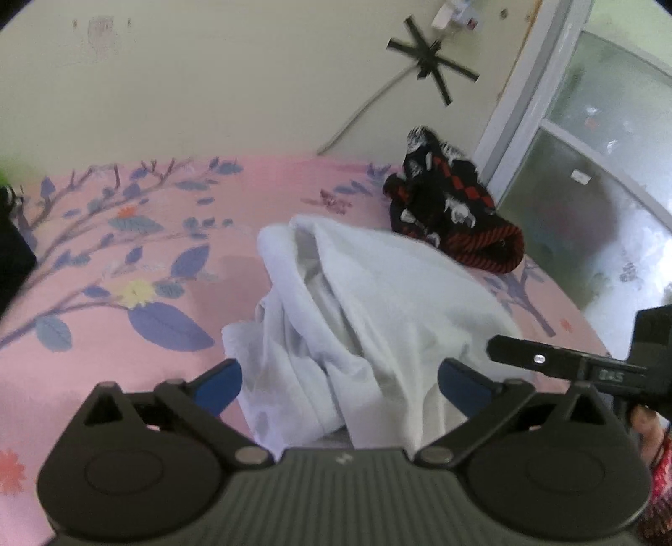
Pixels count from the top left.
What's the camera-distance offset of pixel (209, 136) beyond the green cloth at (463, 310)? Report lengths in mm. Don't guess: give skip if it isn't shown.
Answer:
skip
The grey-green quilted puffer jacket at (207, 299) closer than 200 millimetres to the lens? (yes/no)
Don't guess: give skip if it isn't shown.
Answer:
skip
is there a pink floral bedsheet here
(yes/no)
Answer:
Yes
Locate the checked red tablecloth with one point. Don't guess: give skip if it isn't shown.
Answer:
skip
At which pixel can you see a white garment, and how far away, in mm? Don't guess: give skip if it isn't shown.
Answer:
(361, 319), 159 millimetres
